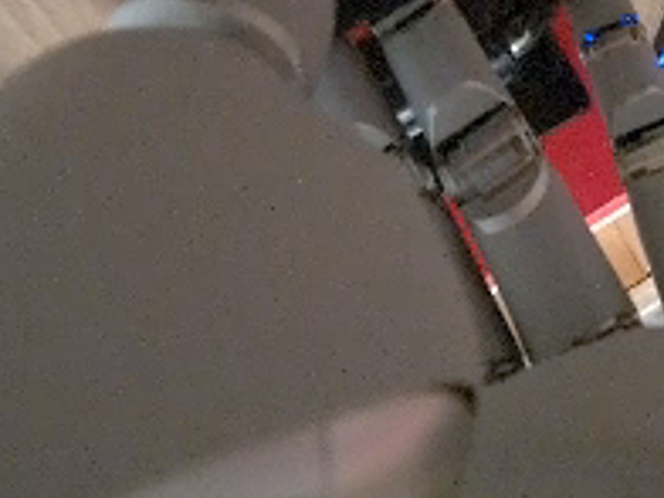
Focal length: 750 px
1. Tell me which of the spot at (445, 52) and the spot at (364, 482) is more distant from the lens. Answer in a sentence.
I'd go with the spot at (445, 52).
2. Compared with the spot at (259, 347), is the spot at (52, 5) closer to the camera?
nope
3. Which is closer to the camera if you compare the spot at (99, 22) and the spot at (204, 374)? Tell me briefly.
Looks like the spot at (204, 374).
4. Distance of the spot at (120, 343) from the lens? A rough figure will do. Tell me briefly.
Somewhere near 2 in.
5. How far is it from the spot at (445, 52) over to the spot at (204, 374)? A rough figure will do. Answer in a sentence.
I get 4 in.
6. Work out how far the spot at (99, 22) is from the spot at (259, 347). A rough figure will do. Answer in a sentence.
My estimate is 6 in.
